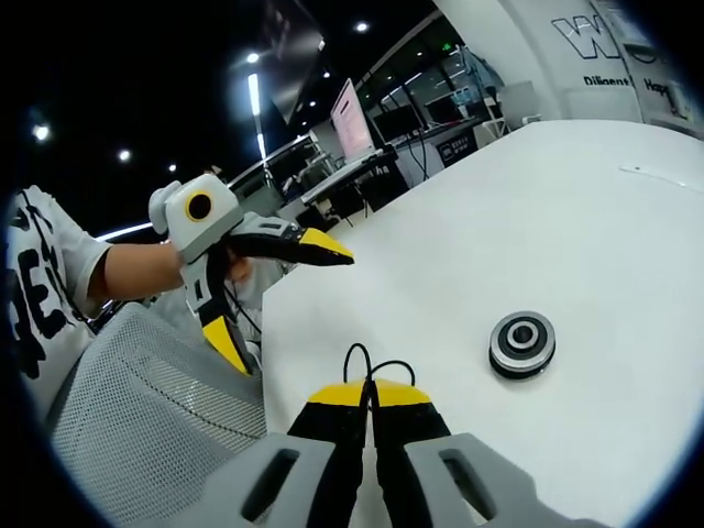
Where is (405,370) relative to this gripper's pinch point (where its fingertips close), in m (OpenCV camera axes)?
(0.027, 0.010, 0.031)

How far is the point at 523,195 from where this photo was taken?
259mm

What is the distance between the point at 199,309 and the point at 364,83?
5.170m

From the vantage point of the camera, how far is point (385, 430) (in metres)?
0.062

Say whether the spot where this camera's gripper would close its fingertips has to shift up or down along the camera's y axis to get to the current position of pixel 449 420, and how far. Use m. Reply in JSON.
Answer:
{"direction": "down", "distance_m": 0.025}

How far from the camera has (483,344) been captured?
13.8 cm

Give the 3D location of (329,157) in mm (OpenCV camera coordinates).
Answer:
(-618, -2128, 3998)

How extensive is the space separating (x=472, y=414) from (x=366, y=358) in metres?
0.100

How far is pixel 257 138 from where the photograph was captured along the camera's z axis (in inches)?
148.21

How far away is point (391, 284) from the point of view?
10.12 inches

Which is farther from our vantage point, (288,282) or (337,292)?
(288,282)

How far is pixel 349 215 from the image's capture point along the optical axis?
11.762 ft

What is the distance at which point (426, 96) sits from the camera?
3.014 meters

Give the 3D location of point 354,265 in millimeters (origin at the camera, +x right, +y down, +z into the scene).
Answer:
(-11, -8, 345)

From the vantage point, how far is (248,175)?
4266 mm

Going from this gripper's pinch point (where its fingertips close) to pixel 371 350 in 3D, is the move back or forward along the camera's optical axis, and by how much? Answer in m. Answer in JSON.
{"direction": "forward", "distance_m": 0.065}

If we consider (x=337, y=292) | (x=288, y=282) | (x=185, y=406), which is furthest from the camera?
(x=288, y=282)

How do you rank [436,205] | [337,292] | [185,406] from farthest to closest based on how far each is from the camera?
[436,205], [337,292], [185,406]

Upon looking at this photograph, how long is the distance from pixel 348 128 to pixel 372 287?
64.6cm

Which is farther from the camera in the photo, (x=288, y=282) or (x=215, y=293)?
(x=288, y=282)

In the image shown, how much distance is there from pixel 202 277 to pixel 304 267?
0.295 m

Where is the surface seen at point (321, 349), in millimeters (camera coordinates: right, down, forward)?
(-41, 79, 224)

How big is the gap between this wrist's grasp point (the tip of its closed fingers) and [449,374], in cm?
5.4

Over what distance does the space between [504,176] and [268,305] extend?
488 mm

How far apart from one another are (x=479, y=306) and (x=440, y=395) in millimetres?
78

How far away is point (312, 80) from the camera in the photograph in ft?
1.667

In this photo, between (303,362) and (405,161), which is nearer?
(303,362)
